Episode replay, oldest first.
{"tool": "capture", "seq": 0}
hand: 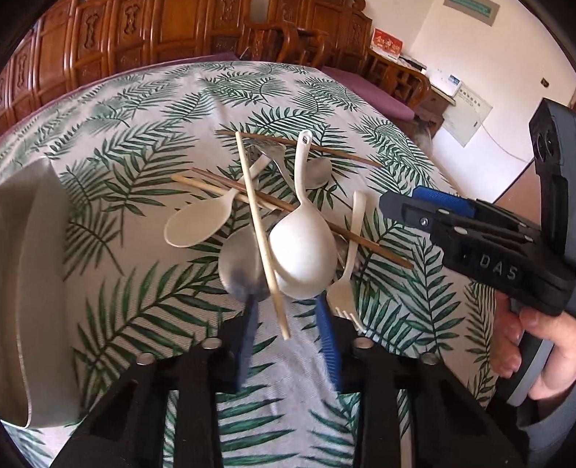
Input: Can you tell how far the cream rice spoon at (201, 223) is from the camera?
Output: around 0.145 m
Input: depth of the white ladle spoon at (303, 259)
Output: around 0.138 m
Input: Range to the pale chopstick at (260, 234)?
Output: around 0.146 m
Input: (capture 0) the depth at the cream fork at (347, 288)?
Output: around 0.153 m
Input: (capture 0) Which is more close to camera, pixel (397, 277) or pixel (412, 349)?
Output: pixel (412, 349)
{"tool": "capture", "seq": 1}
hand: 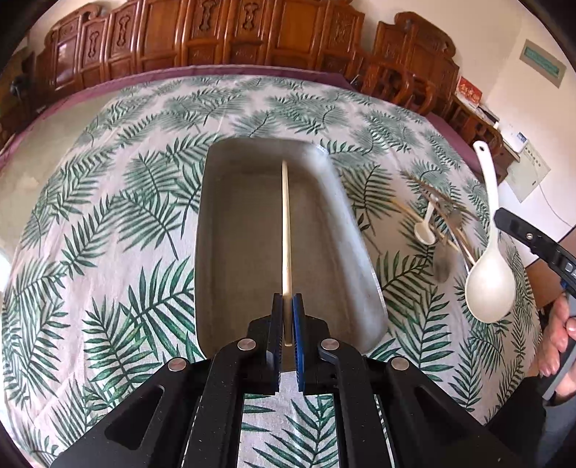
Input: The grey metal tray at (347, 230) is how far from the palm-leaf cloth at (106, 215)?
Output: around 0.257 m
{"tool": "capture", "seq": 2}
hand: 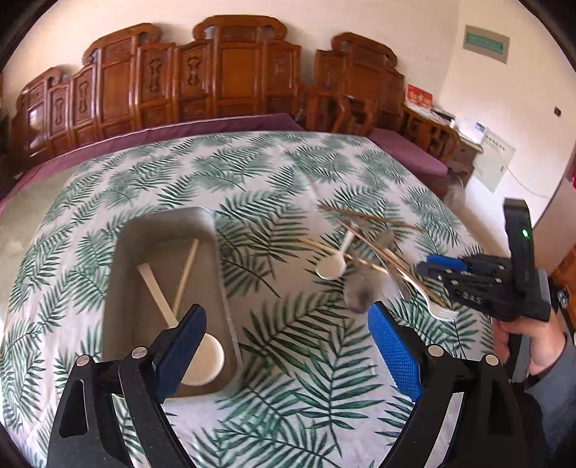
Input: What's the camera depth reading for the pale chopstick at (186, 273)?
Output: around 0.246 m
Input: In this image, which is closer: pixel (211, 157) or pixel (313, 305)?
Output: pixel (313, 305)
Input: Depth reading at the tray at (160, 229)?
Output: around 0.258 m
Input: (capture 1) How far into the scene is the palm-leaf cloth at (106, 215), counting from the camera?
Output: around 0.192 m
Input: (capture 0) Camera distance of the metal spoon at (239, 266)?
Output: around 0.137 m
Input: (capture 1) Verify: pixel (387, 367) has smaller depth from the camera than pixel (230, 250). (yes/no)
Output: yes
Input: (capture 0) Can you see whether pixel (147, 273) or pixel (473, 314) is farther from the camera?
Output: pixel (473, 314)
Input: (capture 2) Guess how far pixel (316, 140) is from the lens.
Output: around 0.620 m
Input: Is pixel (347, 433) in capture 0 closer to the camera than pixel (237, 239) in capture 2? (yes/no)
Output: yes
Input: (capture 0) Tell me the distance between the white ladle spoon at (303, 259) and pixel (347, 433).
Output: around 0.123 m
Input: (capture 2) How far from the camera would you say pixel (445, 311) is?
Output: around 0.246 m
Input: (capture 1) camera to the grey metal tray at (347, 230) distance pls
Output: around 0.189 m
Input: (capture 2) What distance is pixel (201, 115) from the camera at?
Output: around 1.040 m
